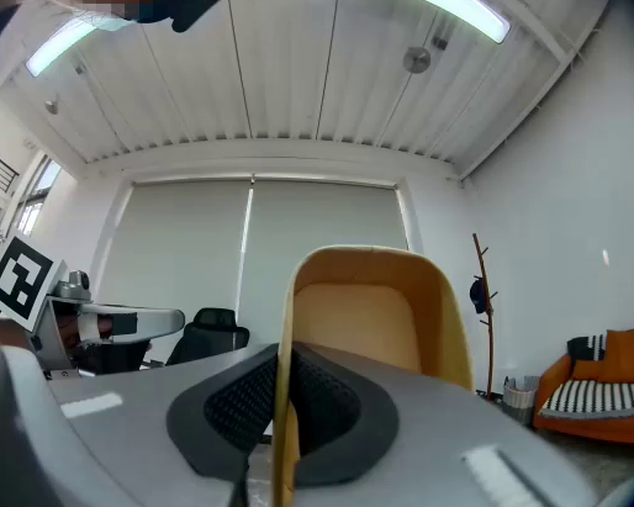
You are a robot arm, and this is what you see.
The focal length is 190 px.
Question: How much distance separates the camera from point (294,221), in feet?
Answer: 6.0 feet

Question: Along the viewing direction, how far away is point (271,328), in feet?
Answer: 4.9 feet

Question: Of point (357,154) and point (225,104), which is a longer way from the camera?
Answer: point (357,154)

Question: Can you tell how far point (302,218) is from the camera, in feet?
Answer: 6.1 feet

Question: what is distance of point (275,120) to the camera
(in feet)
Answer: 5.2 feet

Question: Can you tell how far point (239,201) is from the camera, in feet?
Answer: 5.9 feet

